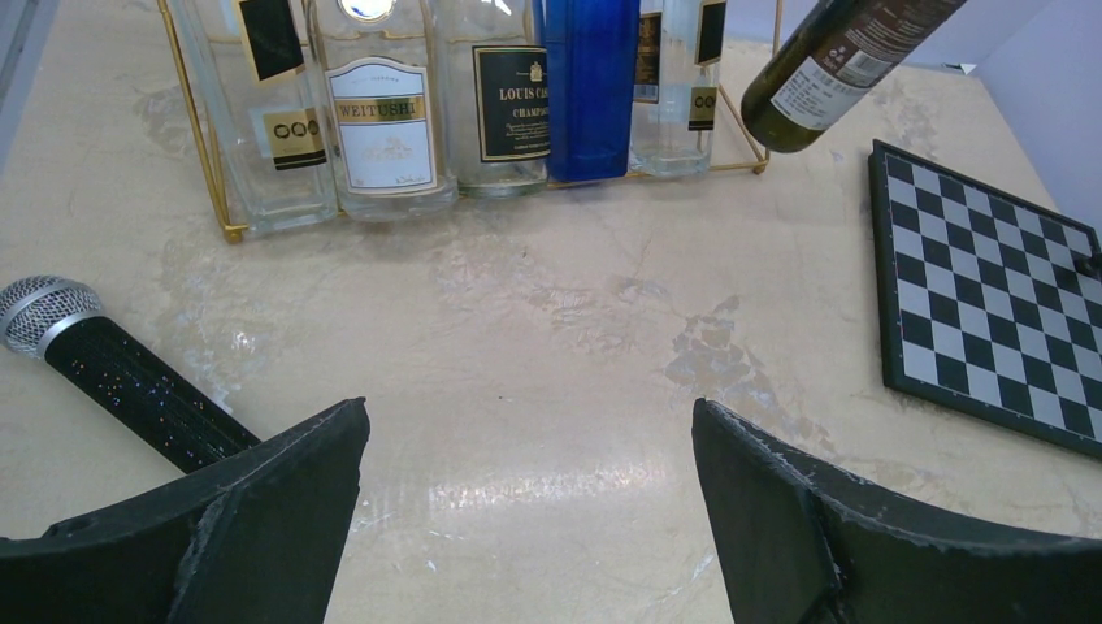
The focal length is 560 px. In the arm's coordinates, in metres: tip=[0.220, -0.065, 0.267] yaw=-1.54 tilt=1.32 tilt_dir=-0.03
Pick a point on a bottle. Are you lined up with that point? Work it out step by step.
Bottle: at (369, 33)
Going straight down, the gripper lands at: (447, 525)
Gap right in the picture ≈ -0.084 m
Gap up in the picture ≈ 0.265 m
Picture right, in the arm's axes = (cos(yaw), sin(yaw)) = (cos(-1.54), sin(-1.54)) = (0.031, -1.000)
Picture up, in the arm's axes = (-sin(yaw), cos(yaw)) = (1.000, 0.031)
Move = gap right × picture right + gap up × picture up = -0.084 × (0.031, -1.000) + 0.265 × (1.000, 0.031) = (0.262, 0.092) m
Goal = tip + move = (0.220, -0.065) + (0.262, 0.092) = (0.482, 0.027) m
Length of the move = √(0.262² + 0.092²) = 0.278 m
Lined up (within 0.02 m)? 0.278 ≥ 0.02, so no
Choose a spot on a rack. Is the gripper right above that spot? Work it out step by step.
Rack: at (235, 230)
Going straight down, the gripper lands at: (447, 525)
Gap right in the picture ≈ -0.171 m
Gap up in the picture ≈ 0.193 m
Picture right, in the arm's axes = (cos(yaw), sin(yaw)) = (cos(-1.54), sin(-1.54)) = (0.031, -1.000)
Picture up, in the arm's axes = (-sin(yaw), cos(yaw)) = (1.000, 0.031)
Move = gap right × picture right + gap up × picture up = -0.171 × (0.031, -1.000) + 0.193 × (1.000, 0.031) = (0.188, 0.177) m
Goal = tip + move = (0.220, -0.065) + (0.188, 0.177) = (0.408, 0.112) m
Length of the move = √(0.188² + 0.177²) = 0.258 m
Lined up (within 0.02 m)? 0.258 ≥ 0.02, so no
